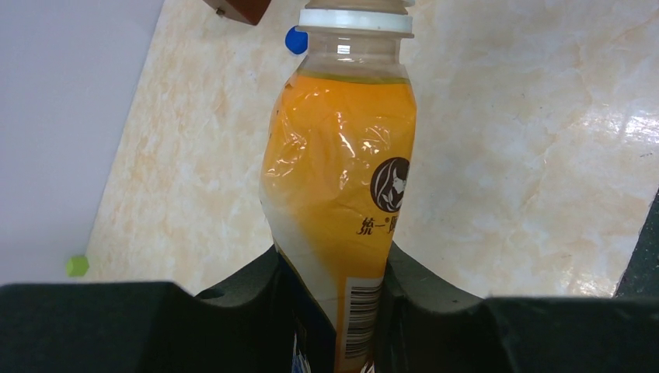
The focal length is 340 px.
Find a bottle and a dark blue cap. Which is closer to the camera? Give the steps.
Bottle: pixel (337, 155), depth: about 7.8 cm
Dark blue cap: pixel (296, 42), depth: about 38.2 cm
Compare the depths: 7.8 < 38.2
Closer to the camera: bottle
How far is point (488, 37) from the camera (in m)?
0.277
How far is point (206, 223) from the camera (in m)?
0.437
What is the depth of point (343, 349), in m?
0.096
